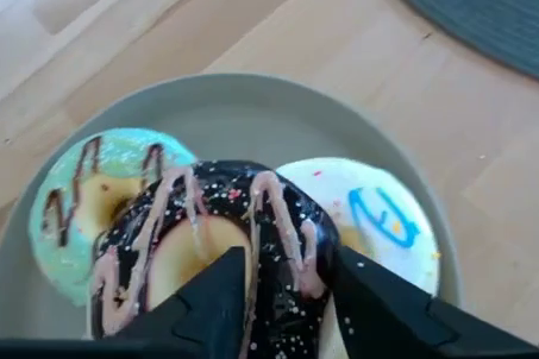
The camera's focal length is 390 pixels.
To grab the pale-green donut @ [85, 199], do I steer left or right? Answer in JSON.
Answer:
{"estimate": "left"}
If we only count the gripper's forward direction, how far is the pale-green donut @ [85, 199] from the fingertips? Report lengths in m. Answer in JSON.
Answer:
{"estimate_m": 0.055}
